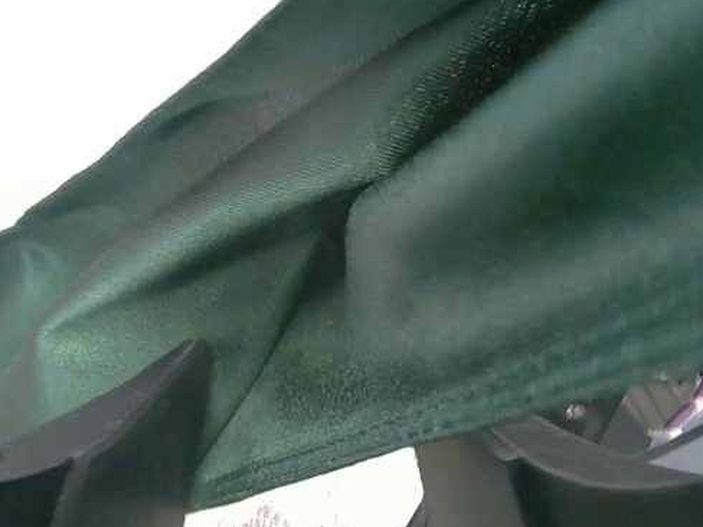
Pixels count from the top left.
How far from the camera would you say the surface at (55,123) is? Round it. Answer in a sentence. -> The depth is 11in.
How far from the camera would you say the surface at (404,504) is? Round it. Answer in a sentence. -> The depth is 13in.
How far from the camera would you say the surface at (581,457) is? Round it. Answer in a sentence. -> The depth is 3in.
How far from the camera would you say the surface at (71,167) is? Round it. Answer in a sentence. -> The depth is 11in.
How far from the camera would you say the surface at (7,490) is? Round it. Answer in a sentence. -> The depth is 2in.
How far from the camera would you say the surface at (186,437) is? Round it. Answer in a sentence. -> The depth is 5in.
Report the depth value at the surface at (7,216). Round it. Tell me briefly. -> Somewhere near 11in.
